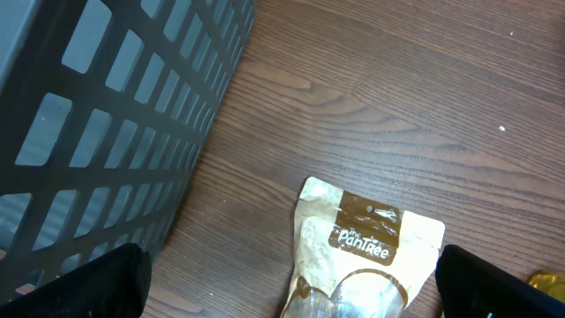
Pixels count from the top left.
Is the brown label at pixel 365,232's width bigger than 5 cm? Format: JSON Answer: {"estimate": true}
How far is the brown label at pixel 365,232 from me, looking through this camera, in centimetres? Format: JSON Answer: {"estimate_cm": 30.2}
